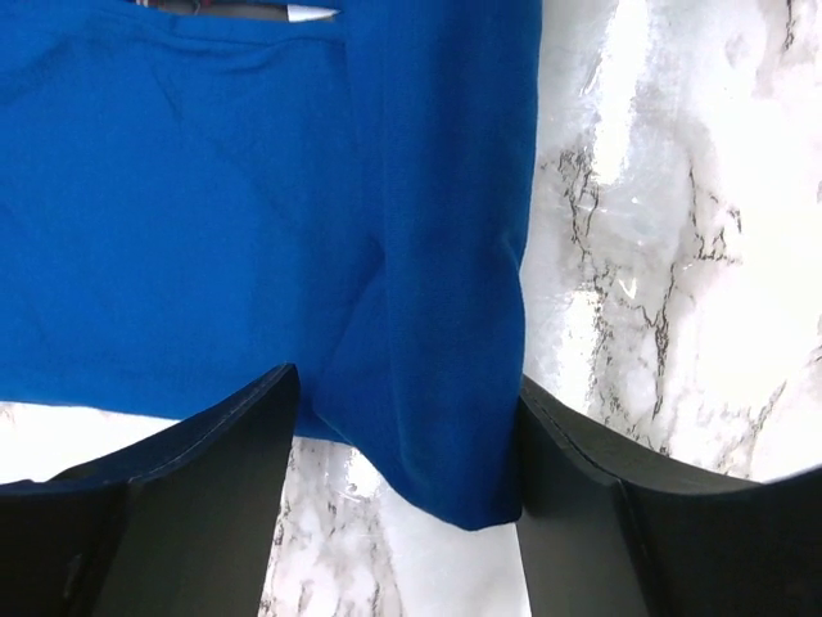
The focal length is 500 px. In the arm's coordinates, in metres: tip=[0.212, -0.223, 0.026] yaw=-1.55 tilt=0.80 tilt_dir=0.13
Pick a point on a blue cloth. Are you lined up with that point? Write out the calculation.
Blue cloth: pixel (238, 198)
Spot straight below the gripper: (392, 378)
Gap right in the picture: about -0.049 m
Gap up in the picture: about 0.054 m
Picture right, in the arm's axes = (cos(yaw), sin(yaw)) = (cos(-1.55), sin(-1.55)) = (0.021, -1.000)
Picture up, in the arm's axes = (-sin(yaw), cos(yaw)) = (1.000, 0.021)
Move = gap right * picture right + gap up * picture up = -0.049 * (0.021, -1.000) + 0.054 * (1.000, 0.021) = (0.053, 0.050) m
Target = tip + move = (0.212, -0.223) + (0.053, 0.050) = (0.265, -0.173) m
Distance to move = sqrt(0.053^2 + 0.050^2) = 0.073 m
Lined up (within 0.02 m)? 0.073 >= 0.02, so no
